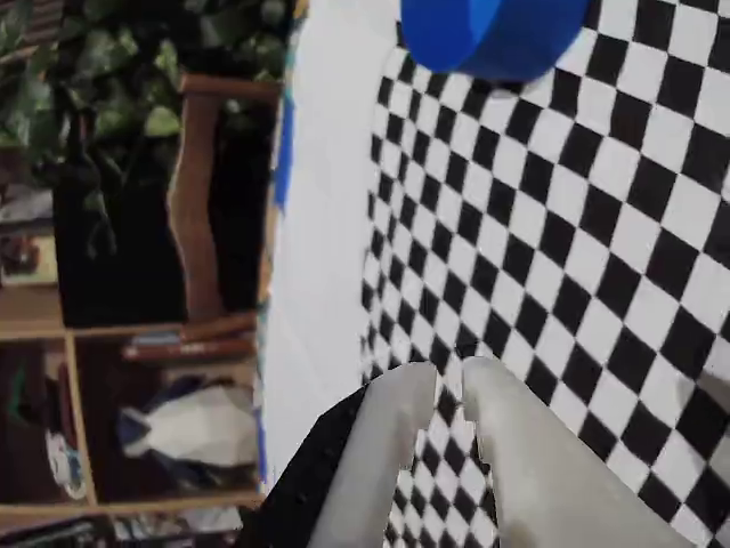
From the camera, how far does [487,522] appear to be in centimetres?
30.8

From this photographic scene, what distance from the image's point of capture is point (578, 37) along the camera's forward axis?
231mm

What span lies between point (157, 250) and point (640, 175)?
3.551 ft

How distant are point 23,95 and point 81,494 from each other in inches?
34.92

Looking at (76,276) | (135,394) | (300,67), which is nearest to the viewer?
(300,67)

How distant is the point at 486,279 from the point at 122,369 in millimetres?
1283

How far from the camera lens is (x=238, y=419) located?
1394mm

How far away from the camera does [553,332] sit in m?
0.257

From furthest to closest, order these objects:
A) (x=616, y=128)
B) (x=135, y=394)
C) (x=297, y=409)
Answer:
(x=135, y=394)
(x=297, y=409)
(x=616, y=128)

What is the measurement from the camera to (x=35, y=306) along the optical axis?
1289mm

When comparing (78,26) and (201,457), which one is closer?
(78,26)

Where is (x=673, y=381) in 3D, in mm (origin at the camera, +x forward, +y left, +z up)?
(197, -92, -39)

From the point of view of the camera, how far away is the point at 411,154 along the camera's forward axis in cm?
36.2

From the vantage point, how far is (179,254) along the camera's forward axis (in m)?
0.834

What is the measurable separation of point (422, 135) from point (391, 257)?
8.4cm

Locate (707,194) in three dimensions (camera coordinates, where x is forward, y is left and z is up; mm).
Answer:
(181, -97, 24)

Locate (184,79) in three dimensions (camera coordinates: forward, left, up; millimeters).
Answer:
(779, 312, 263)

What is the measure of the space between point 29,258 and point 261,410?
778 millimetres

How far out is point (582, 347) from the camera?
0.241 metres

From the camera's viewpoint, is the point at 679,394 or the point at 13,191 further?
the point at 13,191

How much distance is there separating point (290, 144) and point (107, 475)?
112.1 centimetres

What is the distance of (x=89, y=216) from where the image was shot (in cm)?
99.6

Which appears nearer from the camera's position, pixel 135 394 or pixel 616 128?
pixel 616 128
